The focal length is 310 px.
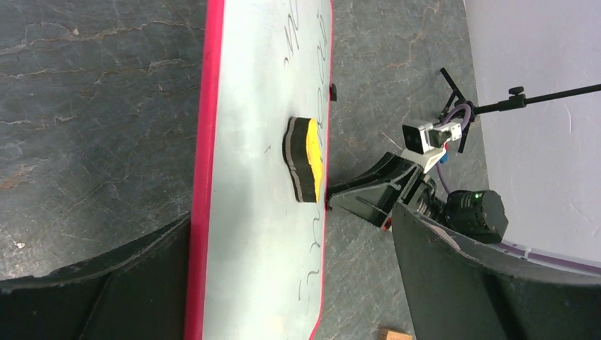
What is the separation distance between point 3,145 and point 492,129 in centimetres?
90.6

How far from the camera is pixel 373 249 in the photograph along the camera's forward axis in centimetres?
49.8

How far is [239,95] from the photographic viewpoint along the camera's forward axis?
0.459ft

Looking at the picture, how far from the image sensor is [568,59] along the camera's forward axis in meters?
0.646

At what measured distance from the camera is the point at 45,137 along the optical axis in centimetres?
25.5

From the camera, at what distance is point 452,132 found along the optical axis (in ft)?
1.337

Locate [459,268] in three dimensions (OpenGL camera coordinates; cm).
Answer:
(4.1, -2.6, -8.1)

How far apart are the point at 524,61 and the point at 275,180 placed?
30.74 inches

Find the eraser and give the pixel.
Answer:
(306, 160)

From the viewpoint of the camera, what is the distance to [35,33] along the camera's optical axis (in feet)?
0.832

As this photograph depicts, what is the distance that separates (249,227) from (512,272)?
0.381 feet

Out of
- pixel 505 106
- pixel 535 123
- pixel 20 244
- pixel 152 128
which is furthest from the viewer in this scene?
pixel 535 123

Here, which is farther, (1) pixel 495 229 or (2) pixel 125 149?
(1) pixel 495 229

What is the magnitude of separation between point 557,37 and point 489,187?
0.362 metres

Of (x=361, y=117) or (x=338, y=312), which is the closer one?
(x=338, y=312)

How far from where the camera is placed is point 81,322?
60mm

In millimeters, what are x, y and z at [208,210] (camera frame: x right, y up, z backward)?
(-39, -16, -121)

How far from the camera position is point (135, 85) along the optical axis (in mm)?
297
